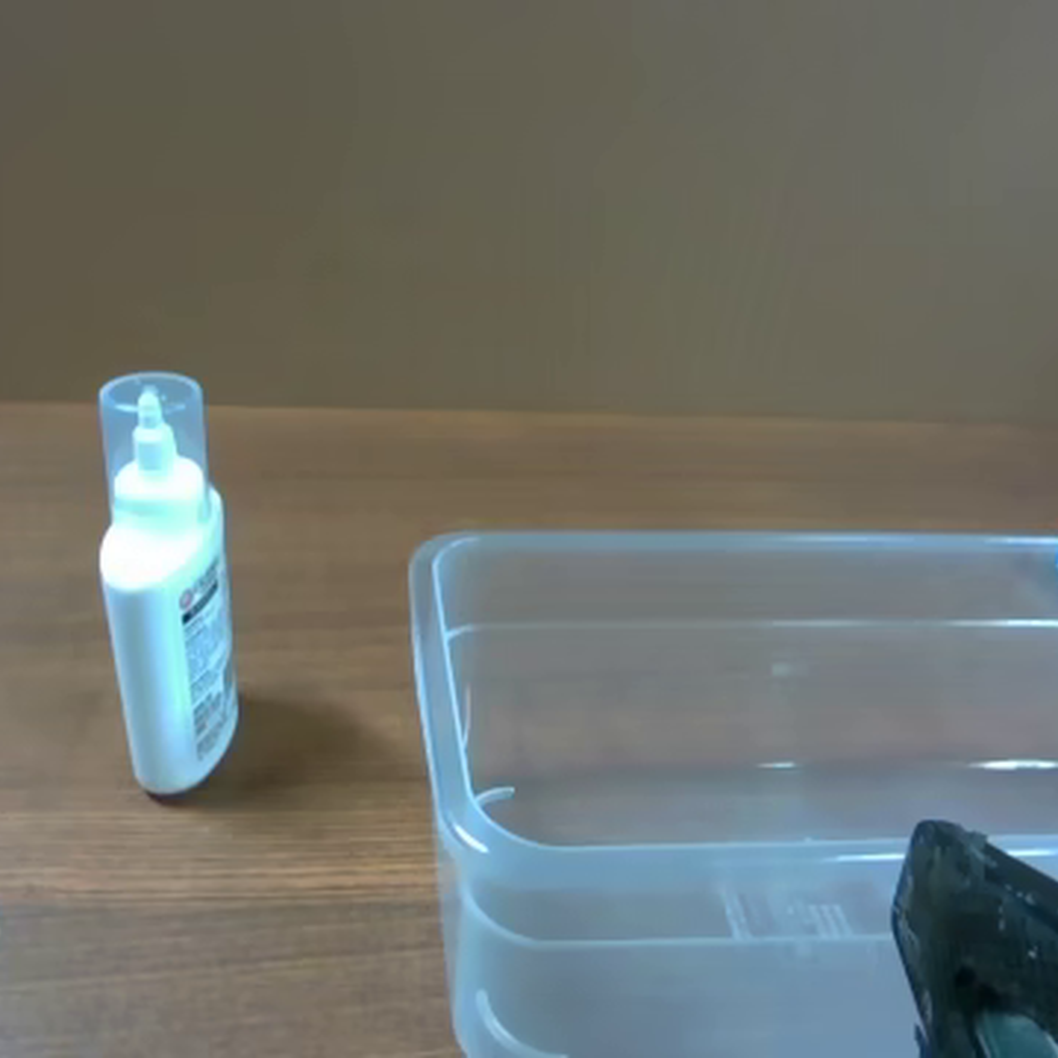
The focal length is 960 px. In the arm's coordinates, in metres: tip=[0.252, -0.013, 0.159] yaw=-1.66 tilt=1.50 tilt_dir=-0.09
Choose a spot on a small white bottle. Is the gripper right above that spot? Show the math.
Small white bottle: pixel (166, 630)
Going straight down, the gripper lands: below the picture
Offset right in the picture ≈ -0.081 m
Offset up in the picture ≈ 0.171 m
Picture right, in the arm's axes = (cos(yaw), sin(yaw)) = (cos(-1.66), sin(-1.66)) = (-0.089, -0.996)
Picture up, in the arm's axes = (-sin(yaw), cos(yaw)) = (0.996, -0.089)
Move = offset right × picture right + offset up × picture up = -0.081 × (-0.089, -0.996) + 0.171 × (0.996, -0.089) = (0.178, 0.065) m
New position = tip + move = (0.252, -0.013) + (0.178, 0.065) = (0.430, 0.052) m
Length of the move = √(0.178² + 0.065²) = 0.189 m
Lined up (within 0.02 m)? 0.189 ≥ 0.02, so no
